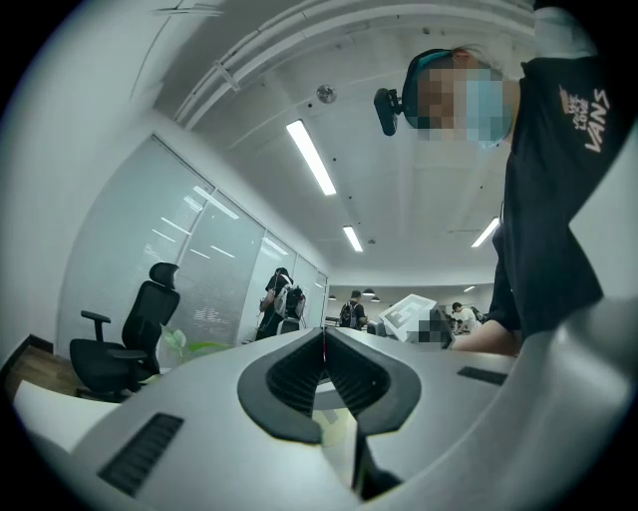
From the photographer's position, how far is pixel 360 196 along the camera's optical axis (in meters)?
3.30

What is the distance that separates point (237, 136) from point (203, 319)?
2.82m

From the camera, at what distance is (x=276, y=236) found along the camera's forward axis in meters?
2.82

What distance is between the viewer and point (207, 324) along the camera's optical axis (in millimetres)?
1549

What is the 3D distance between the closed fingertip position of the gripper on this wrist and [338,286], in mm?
5402

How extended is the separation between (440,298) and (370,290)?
334.0 cm

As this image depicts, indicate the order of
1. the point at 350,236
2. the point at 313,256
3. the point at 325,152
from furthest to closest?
the point at 313,256 > the point at 350,236 > the point at 325,152

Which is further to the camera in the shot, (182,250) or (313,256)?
(313,256)

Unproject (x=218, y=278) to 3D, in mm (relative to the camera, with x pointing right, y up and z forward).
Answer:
(-1349, -345, 1768)

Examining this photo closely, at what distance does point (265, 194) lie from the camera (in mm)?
2627

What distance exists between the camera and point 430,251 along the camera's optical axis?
4.63 metres

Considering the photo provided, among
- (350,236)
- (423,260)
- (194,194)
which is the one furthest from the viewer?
(423,260)

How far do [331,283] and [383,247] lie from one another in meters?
2.25

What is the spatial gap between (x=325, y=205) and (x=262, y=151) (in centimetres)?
188.6

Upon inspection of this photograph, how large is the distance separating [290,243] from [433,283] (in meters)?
4.67

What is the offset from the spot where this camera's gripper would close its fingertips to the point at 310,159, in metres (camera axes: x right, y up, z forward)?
(-0.132, 1.245, 1.618)

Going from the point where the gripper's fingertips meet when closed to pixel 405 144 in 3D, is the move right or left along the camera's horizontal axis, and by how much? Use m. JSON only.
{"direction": "right", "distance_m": 1.429}

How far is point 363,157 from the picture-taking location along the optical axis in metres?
2.43

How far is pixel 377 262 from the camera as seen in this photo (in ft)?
17.39

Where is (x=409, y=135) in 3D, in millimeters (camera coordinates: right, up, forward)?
(1444, 1919, 1866)

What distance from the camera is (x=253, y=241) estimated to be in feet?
7.70

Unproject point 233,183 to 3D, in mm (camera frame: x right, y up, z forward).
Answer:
(-1320, 1068, 1994)

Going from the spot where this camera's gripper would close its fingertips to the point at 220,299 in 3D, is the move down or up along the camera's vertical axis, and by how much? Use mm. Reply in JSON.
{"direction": "down", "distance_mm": 577}

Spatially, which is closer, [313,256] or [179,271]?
[179,271]

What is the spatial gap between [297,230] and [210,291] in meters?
2.33

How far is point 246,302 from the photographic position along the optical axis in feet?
6.99
